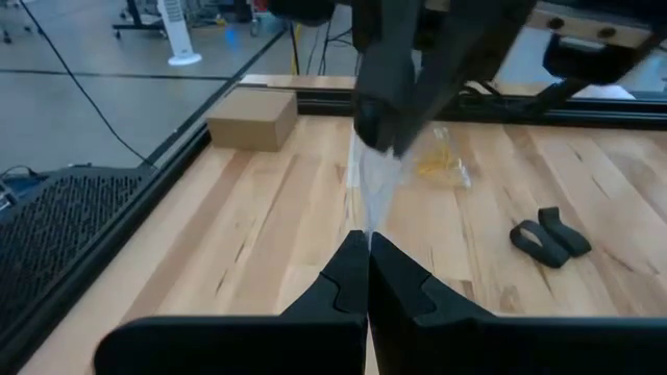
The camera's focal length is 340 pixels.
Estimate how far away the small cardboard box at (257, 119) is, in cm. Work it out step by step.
Physical size ≈ 12.9 cm
Endpoints: (209, 116), (295, 122)
Apparent size = √((295 − 209)² + (122 − 116)²) = 86 px
Depth = focal length × physical size / apparent size = 340 × 12.9 / 86 = 51.0 cm
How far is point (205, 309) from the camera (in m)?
0.299
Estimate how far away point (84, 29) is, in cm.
418.3
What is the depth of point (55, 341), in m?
0.278
